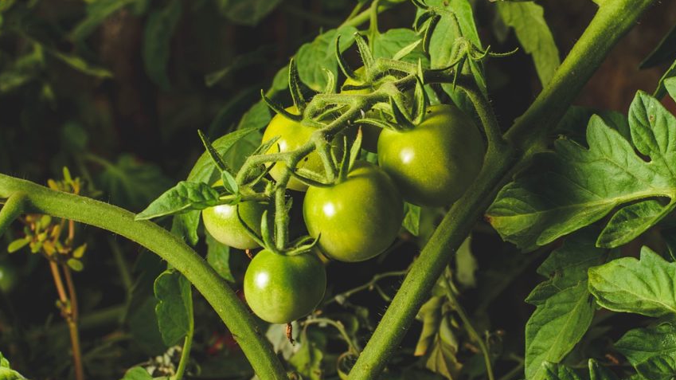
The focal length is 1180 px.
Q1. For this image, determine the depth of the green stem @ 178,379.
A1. 0.563 m.

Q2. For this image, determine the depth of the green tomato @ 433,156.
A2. 0.494 m.

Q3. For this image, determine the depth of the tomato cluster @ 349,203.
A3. 0.481 m.

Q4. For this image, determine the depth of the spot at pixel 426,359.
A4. 0.666 m.

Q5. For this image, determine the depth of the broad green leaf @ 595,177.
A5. 0.525 m.

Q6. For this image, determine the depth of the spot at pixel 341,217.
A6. 0.482 m.

